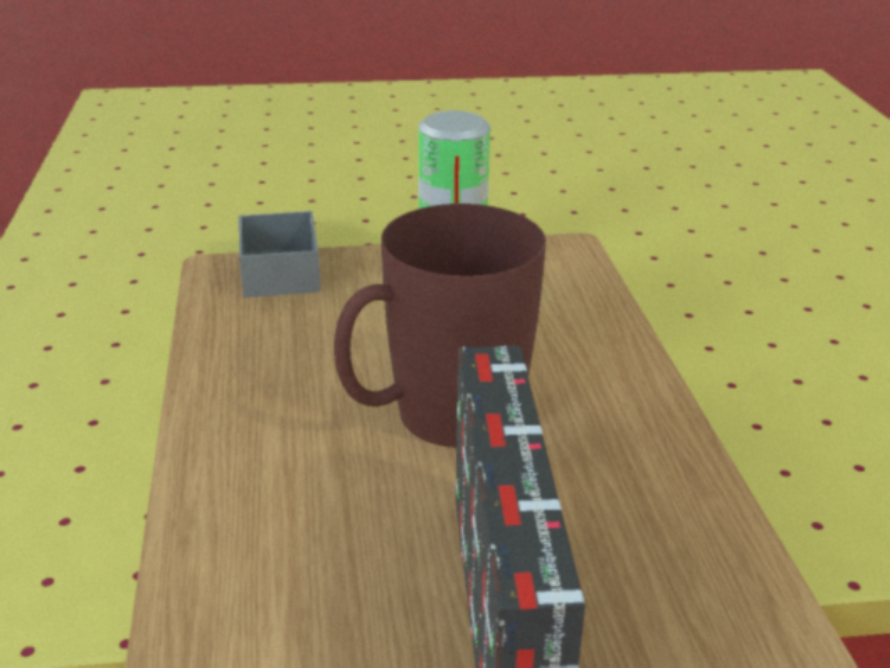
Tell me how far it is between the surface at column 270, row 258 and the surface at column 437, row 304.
9.7 inches.
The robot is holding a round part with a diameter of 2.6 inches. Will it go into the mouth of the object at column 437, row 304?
Yes.
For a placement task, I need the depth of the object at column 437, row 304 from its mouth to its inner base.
4.9 inches.
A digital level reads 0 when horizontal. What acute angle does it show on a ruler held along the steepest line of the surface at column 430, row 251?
88°.
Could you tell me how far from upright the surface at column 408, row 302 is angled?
2°.
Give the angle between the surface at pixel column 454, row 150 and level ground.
90°.
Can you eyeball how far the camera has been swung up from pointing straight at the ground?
58°.
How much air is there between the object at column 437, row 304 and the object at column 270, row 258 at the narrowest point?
5.7 inches.
